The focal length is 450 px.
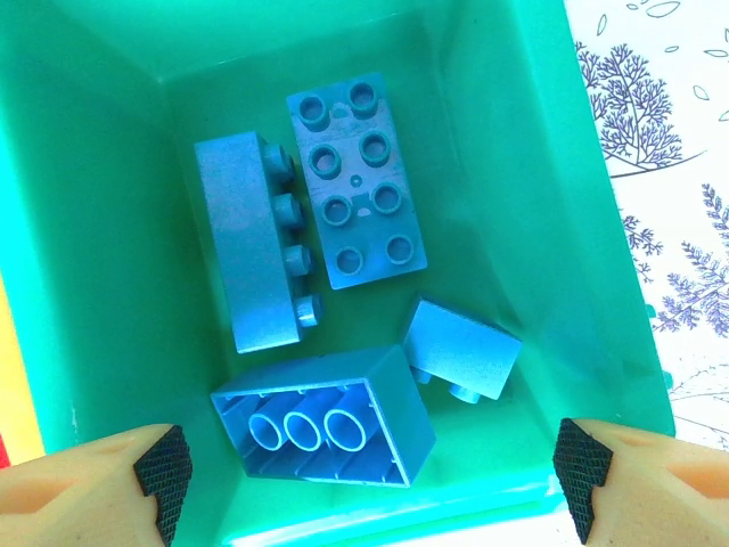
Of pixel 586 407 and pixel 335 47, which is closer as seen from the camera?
pixel 586 407

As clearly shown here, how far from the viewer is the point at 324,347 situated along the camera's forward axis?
0.529 ft

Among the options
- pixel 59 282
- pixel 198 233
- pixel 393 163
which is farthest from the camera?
pixel 198 233

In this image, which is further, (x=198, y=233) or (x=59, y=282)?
(x=198, y=233)

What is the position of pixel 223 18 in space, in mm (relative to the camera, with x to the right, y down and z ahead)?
(-47, -83, 143)

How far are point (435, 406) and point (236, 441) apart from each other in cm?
6.5

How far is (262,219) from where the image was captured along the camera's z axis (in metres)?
0.131

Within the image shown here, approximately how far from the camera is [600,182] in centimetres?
8.2

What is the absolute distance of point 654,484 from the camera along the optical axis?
2.53 inches

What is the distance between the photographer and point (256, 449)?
0.448 ft

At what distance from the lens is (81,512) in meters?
0.061

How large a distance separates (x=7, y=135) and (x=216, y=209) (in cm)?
5.1

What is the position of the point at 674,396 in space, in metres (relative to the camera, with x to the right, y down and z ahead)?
(0.111, 0.044, 0.159)

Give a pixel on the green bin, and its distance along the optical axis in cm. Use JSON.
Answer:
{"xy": [91, 285], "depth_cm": 10.2}

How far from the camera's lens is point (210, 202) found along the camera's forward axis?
13.1cm

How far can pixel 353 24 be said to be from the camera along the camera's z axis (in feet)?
0.512

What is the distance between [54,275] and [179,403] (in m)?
0.050

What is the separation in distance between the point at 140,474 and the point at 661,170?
0.178m
